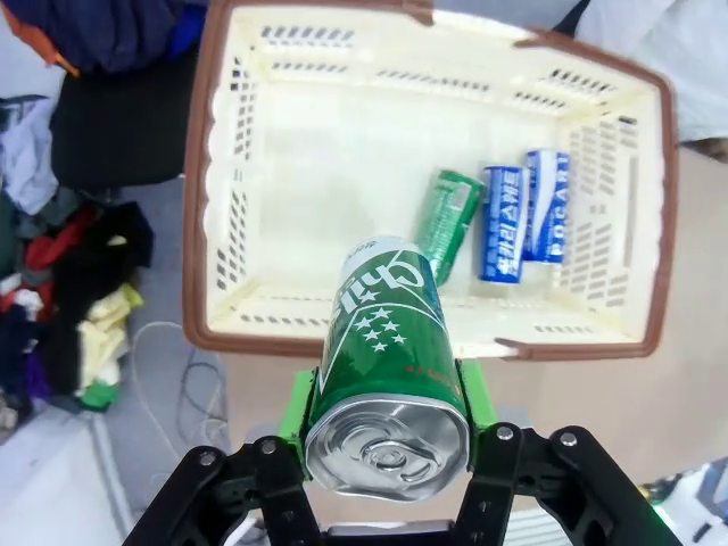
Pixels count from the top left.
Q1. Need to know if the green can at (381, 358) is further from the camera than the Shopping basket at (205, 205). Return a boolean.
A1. false

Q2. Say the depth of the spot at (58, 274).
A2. about 1.142 m

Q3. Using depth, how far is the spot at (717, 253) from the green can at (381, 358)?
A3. about 0.714 m

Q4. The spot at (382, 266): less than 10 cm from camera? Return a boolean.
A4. false

